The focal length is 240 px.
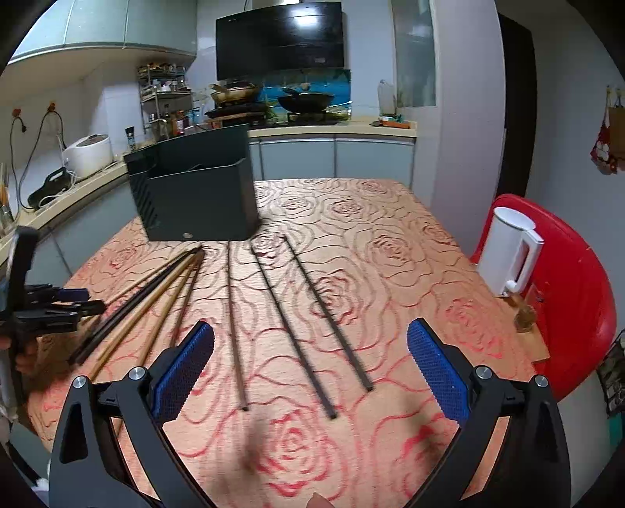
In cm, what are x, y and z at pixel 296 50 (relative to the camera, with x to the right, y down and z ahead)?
(-8.6, -127.7, 108.7)

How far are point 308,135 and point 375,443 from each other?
1.139 meters

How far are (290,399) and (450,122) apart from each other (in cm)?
94.0

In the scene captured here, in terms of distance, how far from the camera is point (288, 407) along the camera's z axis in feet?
0.477

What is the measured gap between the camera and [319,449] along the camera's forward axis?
0.388 feet

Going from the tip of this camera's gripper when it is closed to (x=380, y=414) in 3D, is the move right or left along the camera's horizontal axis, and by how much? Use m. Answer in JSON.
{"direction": "right", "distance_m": 0.048}

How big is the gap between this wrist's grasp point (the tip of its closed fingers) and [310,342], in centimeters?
7.4

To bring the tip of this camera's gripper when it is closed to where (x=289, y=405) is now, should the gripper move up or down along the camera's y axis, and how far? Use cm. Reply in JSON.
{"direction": "down", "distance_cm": 6.9}

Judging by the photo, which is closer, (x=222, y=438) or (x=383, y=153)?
(x=222, y=438)

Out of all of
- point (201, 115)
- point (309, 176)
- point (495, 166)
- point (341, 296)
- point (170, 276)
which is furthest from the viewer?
point (201, 115)

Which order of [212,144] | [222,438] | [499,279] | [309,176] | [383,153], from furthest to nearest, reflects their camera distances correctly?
1. [309,176]
2. [383,153]
3. [499,279]
4. [212,144]
5. [222,438]

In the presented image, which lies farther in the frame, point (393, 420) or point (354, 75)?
point (354, 75)

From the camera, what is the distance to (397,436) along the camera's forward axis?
0.120 meters

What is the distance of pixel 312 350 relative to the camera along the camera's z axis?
18.8cm

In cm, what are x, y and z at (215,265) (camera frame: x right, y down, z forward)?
(-12.2, 1.2, 29.2)

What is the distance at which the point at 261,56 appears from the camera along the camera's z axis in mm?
1112

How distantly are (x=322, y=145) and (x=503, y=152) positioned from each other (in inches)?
34.08

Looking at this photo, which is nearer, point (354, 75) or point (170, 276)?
point (170, 276)

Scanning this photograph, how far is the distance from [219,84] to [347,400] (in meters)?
1.905

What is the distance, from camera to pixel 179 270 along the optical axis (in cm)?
27.9

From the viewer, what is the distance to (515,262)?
1.488ft

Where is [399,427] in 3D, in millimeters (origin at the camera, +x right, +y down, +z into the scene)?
(61, 117, 126)

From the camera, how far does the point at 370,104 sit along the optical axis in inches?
52.69

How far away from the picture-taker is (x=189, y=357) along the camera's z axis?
0.083 metres

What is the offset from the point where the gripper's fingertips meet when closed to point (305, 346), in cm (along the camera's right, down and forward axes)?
(-0.6, 3.8, 6.3)

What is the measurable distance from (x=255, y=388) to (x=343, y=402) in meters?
0.066

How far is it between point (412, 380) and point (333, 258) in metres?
0.174
